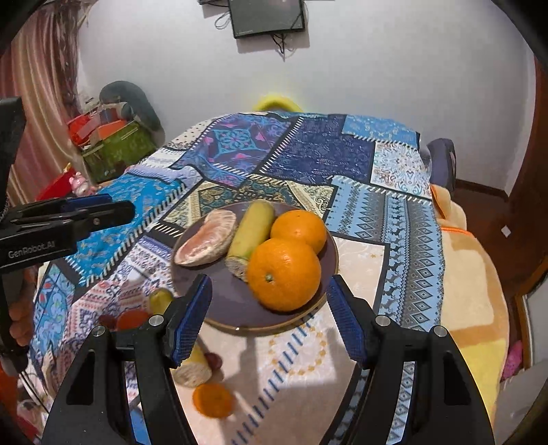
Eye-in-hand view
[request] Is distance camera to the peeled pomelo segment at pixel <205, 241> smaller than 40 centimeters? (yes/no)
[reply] Yes
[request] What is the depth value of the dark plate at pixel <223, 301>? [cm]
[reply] Approximately 20.5 centimeters
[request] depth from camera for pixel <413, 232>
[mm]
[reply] Approximately 239 millimeters
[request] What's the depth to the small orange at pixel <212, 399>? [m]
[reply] Approximately 0.121 meters
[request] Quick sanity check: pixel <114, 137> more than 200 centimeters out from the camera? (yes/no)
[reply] No
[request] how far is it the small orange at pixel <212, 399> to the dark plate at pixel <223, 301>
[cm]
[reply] Approximately 10.3 centimeters
